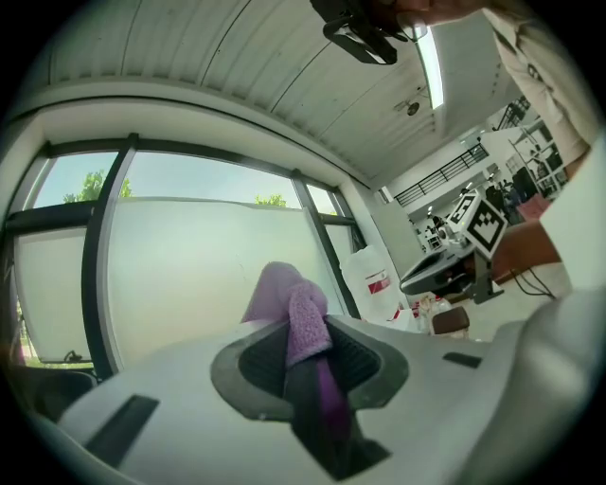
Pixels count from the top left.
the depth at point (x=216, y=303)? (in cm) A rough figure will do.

70 cm

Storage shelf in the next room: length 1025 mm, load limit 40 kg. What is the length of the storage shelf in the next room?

The storage shelf in the next room is 1025 mm long.

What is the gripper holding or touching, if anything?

It is holding a soft, fuzzy purple piece of fabric.

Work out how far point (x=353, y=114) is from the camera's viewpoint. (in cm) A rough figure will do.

148 cm

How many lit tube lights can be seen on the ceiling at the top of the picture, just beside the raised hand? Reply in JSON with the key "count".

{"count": 1}

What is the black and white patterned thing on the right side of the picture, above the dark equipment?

It is a block or board with a square black and white marker pattern printed on it.

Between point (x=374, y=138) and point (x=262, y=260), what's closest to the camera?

point (x=262, y=260)

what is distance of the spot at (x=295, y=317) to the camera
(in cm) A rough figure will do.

9 cm

